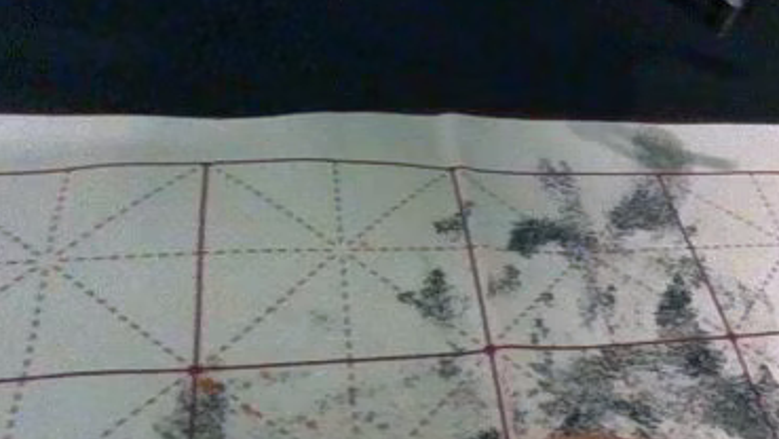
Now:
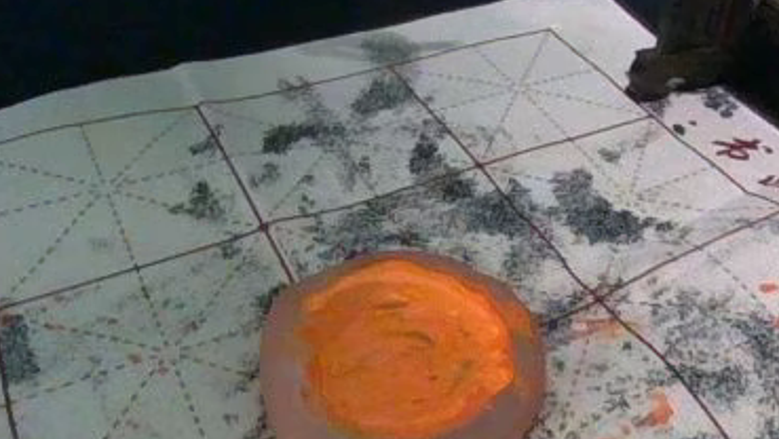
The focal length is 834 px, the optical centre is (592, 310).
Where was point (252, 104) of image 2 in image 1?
[508, 182]
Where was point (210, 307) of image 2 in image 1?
[413, 437]
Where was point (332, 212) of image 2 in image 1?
[564, 350]
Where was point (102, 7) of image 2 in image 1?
[386, 22]
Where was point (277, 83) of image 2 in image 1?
[539, 163]
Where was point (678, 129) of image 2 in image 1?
out of view
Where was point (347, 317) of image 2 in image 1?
out of view
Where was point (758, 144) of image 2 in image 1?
out of view
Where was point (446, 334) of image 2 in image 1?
out of view
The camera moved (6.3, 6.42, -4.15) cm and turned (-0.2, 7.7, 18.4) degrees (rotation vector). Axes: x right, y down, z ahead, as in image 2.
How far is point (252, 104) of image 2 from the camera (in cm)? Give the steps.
Same point in image 1: (508, 182)
Lens distortion: small
Corrected for the turn = (508, 182) rotated by (0.2, -7.7, -18.4) degrees = (356, 228)
Shift in y = 228 − 104 = 124 px
Pixels from centre = 228 − 310 = -82 px
Depth = (focal length × move down − pixels from centre × move ahead) ÷ shift = (834 × 6.42 − (-82) × (-4.15)) ÷ 124 = (5354.28 − 340.3) ÷ 124 = 5013.98 ÷ 124 = 40.4 cm
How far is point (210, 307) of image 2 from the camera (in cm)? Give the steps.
Same point in image 1: (413, 437)
Lens distortion: small
Corrected for the turn = (413, 437) rotated by (0.2, -7.7, -18.4) degrees = (345, 508)
Shift in y = 508 − 307 = 201 px
Pixels from centre = 508 − 310 = 198 px
Depth = (focal length × move down − pixels from centre × move ahead) ÷ shift = (834 × 6.42 − 198 × (-4.15)) ÷ 201 = (5354.28 − (-821.7)) ÷ 201 = 6175.98 ÷ 201 = 30.7 cm
